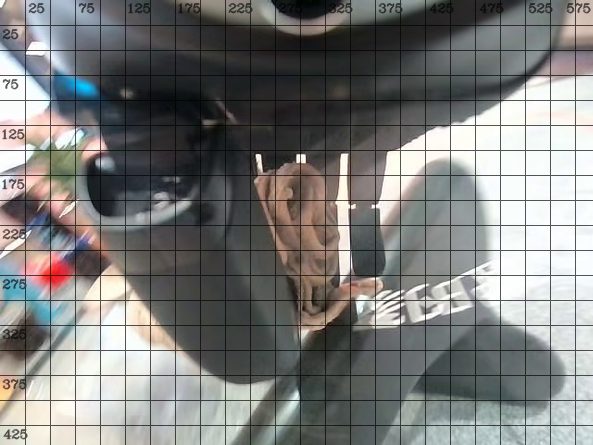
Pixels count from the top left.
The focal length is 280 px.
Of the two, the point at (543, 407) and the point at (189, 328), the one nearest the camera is the point at (189, 328).
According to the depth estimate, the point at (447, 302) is 15.6 cm from the camera.
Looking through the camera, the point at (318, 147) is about 6.9 cm away.
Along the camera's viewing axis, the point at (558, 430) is 32.6 cm out.
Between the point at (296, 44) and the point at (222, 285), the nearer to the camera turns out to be the point at (296, 44).
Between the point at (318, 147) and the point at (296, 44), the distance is 2.8 cm.
